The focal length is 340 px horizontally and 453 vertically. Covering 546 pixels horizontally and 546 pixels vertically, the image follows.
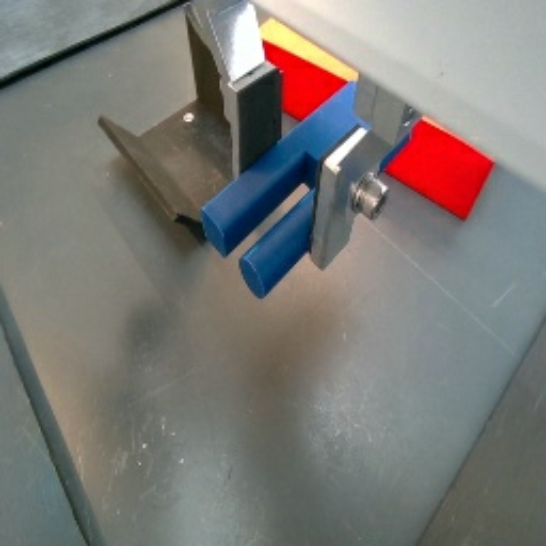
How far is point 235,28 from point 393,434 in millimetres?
184

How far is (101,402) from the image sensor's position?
8.31 inches

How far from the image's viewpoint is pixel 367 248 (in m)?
0.265

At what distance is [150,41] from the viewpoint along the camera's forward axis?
415mm

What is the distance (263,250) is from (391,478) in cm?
13.1

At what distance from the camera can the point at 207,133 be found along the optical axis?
0.320 meters

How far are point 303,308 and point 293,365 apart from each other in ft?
0.114

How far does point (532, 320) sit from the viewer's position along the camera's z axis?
0.235m

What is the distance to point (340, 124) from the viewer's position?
17.1cm

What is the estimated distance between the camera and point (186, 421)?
0.675 feet

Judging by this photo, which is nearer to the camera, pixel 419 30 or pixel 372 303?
pixel 419 30

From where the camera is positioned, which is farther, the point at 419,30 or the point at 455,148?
the point at 455,148

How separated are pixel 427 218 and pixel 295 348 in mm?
146

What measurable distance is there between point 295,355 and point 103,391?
0.414 ft

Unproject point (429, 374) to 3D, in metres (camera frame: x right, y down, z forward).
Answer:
(0.107, 0.049, 0.218)

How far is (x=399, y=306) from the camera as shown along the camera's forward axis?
0.791 feet

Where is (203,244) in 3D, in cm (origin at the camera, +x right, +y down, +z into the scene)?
(-5.1, -1.9, 26.9)

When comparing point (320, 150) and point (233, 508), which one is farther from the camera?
point (233, 508)

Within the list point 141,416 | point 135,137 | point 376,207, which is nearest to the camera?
point 376,207

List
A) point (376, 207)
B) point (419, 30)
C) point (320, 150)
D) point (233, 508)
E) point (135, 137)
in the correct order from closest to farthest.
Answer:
point (419, 30) → point (376, 207) → point (320, 150) → point (233, 508) → point (135, 137)

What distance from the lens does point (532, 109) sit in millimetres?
52

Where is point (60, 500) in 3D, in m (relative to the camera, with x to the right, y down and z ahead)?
(-0.109, 0.089, 0.175)

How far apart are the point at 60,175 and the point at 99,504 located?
226mm
